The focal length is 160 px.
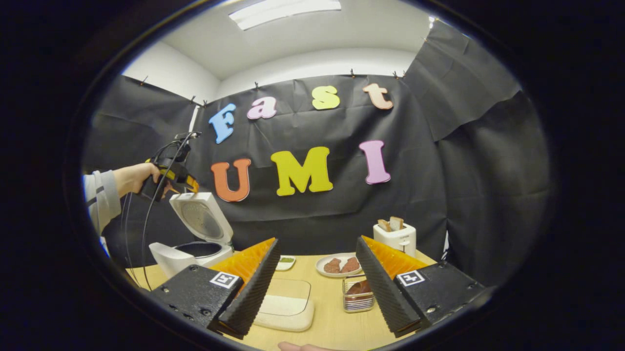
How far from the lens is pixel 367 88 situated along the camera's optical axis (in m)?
0.992

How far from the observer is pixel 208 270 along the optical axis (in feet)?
0.205

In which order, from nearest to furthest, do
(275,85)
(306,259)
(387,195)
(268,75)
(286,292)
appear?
1. (286,292)
2. (306,259)
3. (387,195)
4. (275,85)
5. (268,75)

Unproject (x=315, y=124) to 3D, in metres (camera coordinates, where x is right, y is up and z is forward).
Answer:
(0.005, 0.407, 0.971)

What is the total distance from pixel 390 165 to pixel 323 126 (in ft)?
1.664

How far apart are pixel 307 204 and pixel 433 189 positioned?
2.693 ft

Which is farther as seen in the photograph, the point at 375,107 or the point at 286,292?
the point at 375,107

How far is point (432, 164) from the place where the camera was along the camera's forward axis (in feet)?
2.679

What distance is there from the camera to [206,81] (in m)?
1.237

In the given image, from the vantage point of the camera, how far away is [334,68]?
1.188 metres

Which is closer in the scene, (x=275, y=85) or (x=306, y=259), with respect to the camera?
(x=306, y=259)

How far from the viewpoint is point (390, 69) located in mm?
1066

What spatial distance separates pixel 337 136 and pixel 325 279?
0.868m

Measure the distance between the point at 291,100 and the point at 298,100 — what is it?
5.4cm

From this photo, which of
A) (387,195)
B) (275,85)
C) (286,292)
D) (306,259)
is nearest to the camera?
(286,292)

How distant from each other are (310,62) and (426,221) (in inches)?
78.49

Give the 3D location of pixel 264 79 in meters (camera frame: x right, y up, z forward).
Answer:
(-0.546, 1.221, 1.317)

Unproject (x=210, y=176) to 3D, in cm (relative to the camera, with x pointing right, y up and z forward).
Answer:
(-73.3, 2.1, 92.7)

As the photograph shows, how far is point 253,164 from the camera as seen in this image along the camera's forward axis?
0.965 metres

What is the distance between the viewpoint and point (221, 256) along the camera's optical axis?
0.390 m

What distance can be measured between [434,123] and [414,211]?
686 mm

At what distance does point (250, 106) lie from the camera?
1.033 m

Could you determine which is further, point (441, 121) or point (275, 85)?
point (275, 85)
